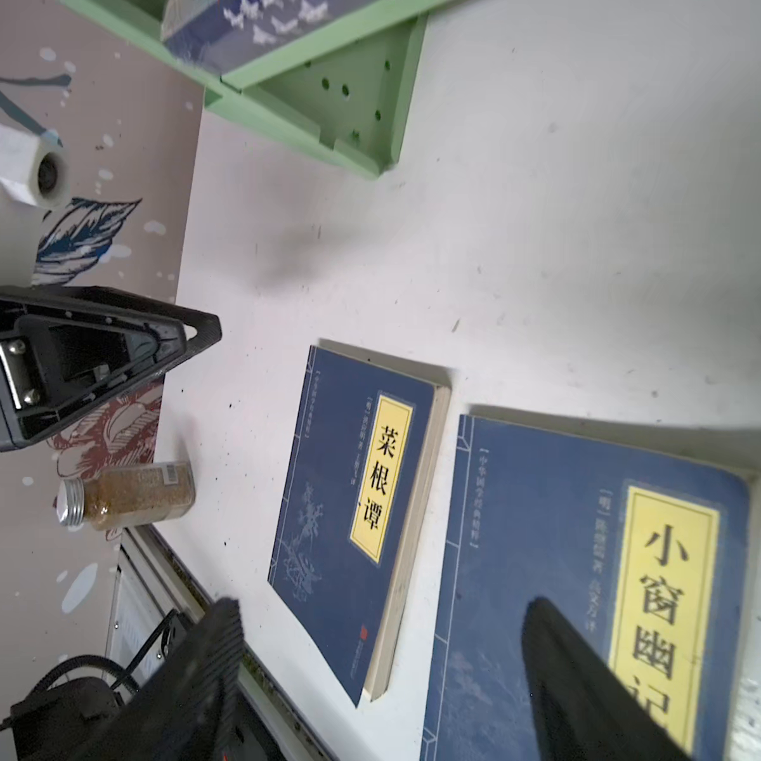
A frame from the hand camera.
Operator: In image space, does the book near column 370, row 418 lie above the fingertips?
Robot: Yes
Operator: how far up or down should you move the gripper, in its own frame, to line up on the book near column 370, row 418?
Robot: Down by 61 mm
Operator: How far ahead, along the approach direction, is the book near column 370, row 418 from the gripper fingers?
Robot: 174 mm
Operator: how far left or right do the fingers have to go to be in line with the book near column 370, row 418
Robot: Left by 5 mm
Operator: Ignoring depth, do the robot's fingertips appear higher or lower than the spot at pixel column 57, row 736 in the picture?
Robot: Higher
